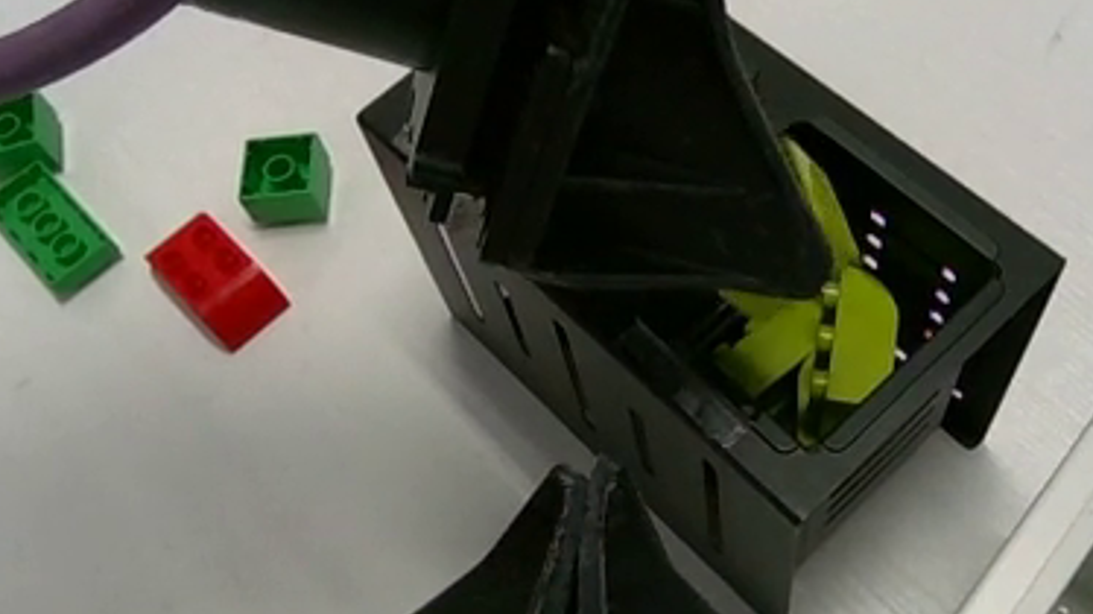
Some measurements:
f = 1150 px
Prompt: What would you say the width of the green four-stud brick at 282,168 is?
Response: Edge to edge, the green four-stud brick at 282,168 spans 39 mm.

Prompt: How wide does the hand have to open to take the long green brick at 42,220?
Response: The estimated width of the long green brick at 42,220 is 31 mm.

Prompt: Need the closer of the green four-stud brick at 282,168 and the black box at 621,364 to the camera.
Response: Of the green four-stud brick at 282,168 and the black box at 621,364, the lower depth value goes to the black box.

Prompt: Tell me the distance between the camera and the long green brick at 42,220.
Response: In this image, the depth of the long green brick at 42,220 is roughly 500 mm.

